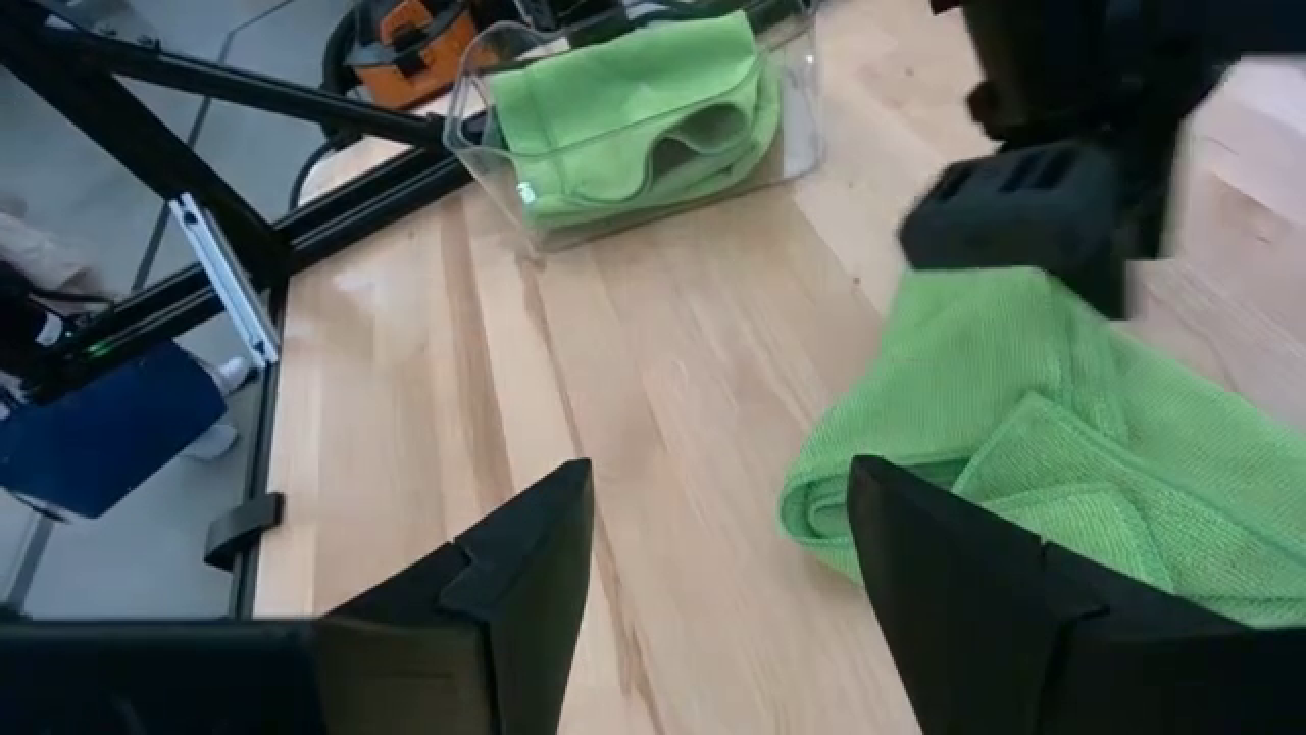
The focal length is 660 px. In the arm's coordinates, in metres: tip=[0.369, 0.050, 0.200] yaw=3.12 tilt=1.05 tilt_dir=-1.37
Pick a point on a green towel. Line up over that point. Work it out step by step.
Green towel: at (641, 113)
Going straight down, the gripper lands at: (874, 711)
Error right in the image ≈ -0.076 m
Error up in the image ≈ 0.360 m
Image right, in the arm's axes = (cos(yaw), sin(yaw)) = (cos(3.12), sin(3.12)) = (-1.000, 0.022)
Image up, in the arm's axes = (-sin(yaw), cos(yaw)) = (-0.022, -1.000)
Move = error right · image right + error up · image up = -0.076 · (-1.000, 0.022) + 0.360 · (-0.022, -1.000) = (0.068, -0.362) m
New position = tip + move = (0.369, 0.050) + (0.068, -0.362) = (0.437, -0.312) m
Distance to move = √(0.068² + (-0.362)²) = 0.368 m
Lined up before the move (within 0.02 m)? 0.368 ≥ 0.02, so no
